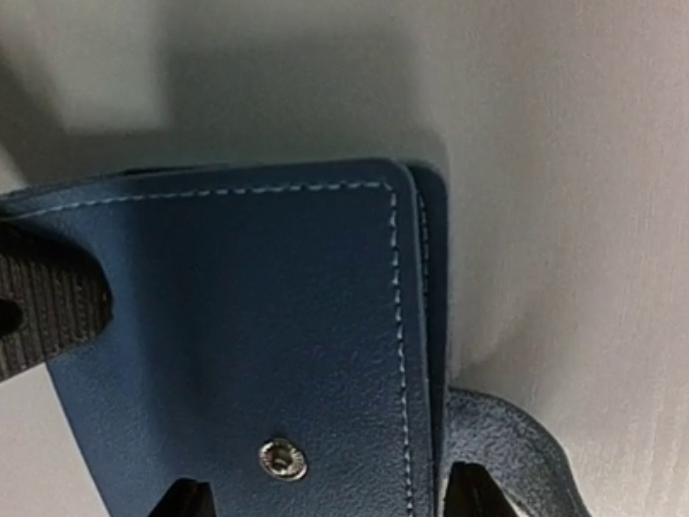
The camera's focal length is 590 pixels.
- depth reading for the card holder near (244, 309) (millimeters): 94
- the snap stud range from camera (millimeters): 102
